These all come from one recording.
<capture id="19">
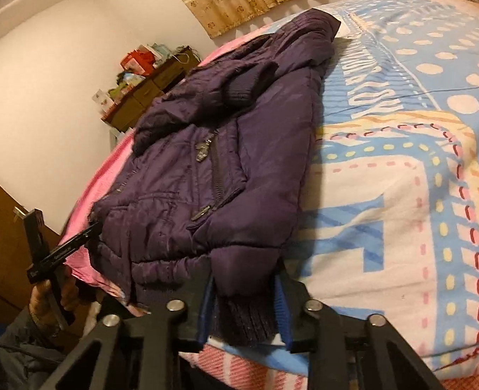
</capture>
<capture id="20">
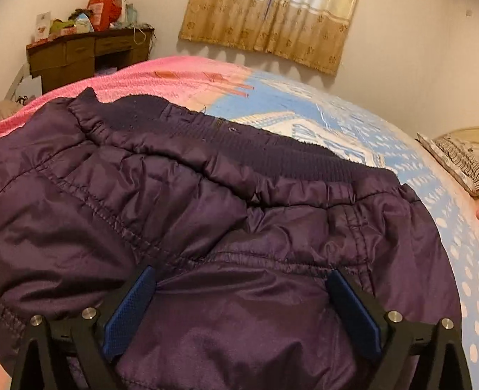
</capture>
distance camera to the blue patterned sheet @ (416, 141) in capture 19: 9.0 centimetres
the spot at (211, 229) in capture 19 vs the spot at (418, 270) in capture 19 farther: The spot at (211, 229) in capture 19
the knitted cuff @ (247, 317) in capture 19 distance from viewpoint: 9.3 centimetres
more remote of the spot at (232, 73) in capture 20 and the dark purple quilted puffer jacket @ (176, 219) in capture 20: The spot at (232, 73) in capture 20
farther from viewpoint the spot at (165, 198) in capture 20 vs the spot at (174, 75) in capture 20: The spot at (174, 75) in capture 20
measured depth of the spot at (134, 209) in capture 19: 19.5 centimetres
